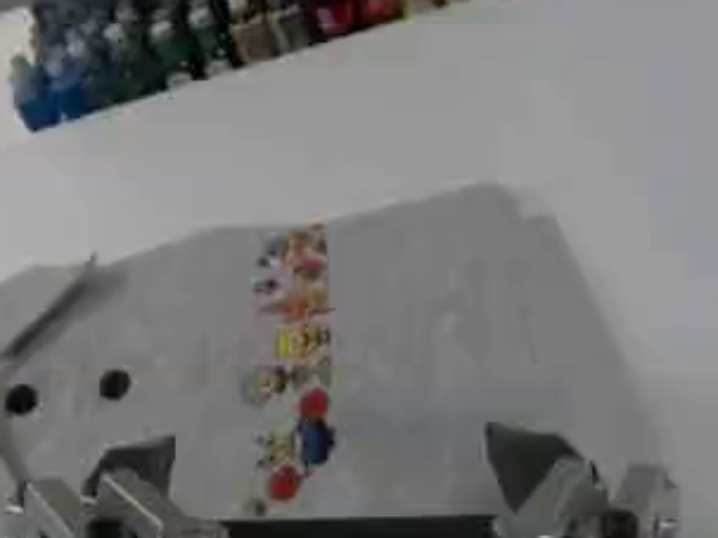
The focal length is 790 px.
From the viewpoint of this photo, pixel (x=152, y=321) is 39.3 cm away.
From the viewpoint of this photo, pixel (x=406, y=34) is 54.4 cm away.
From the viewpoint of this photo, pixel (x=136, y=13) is 140.6 cm away.
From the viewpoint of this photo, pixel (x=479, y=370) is 31.0 cm away.
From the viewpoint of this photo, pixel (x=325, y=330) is 35.2 cm away.
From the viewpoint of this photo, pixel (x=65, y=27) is 151.1 cm away.
